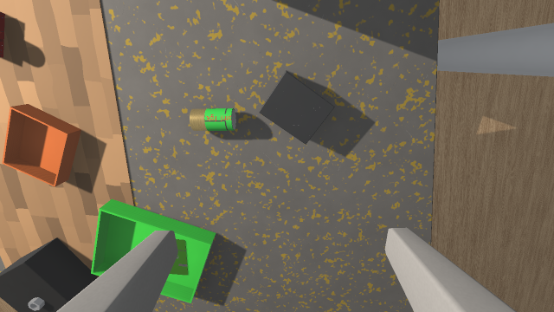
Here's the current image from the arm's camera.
[request] Distance of the nut at pixel column 36, row 303 from the lens, in centimeters?
[reply] 43.9 centimeters
[request] Camera-to-pixel column 453, row 214 range, in centimeters?
[reply] 139.4 centimeters
[request] Please compute the straight-line distance between the nut at pixel column 36, row 303 and the tray at pixel column 131, row 234. In centimeters, please.
[reply] 19.0 centimeters
[request] Compute the depth of the box at pixel column 296, row 107 in camera coordinates. In centimeters, please.
[reply] 34.1 centimeters
[request] Give me the range from the camera to the tray at pixel column 131, row 234. In centimeters, please.
[reply] 46.7 centimeters
[request] Estimate the camera's range to the battery at pixel column 213, row 120. In centimeters, please.
[reply] 35.5 centimeters
